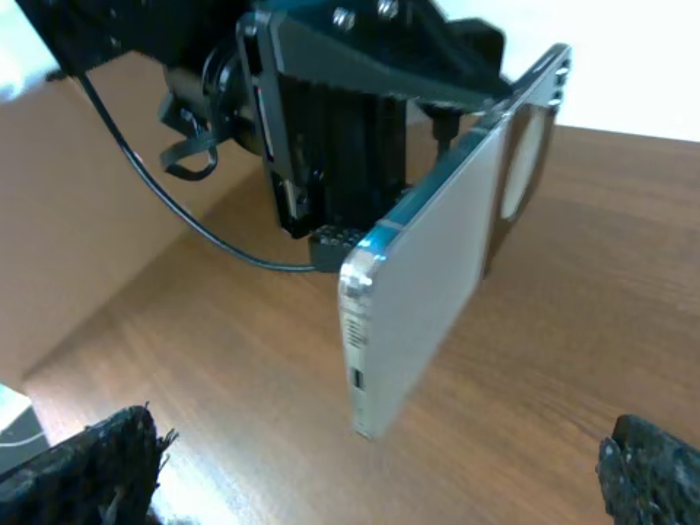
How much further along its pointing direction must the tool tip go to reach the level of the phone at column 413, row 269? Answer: About 4.0 centimeters.
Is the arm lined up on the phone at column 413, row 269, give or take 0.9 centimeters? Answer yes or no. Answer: No
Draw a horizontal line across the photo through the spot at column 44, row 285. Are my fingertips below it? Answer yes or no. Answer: Yes.
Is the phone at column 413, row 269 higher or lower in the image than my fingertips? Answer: Higher.
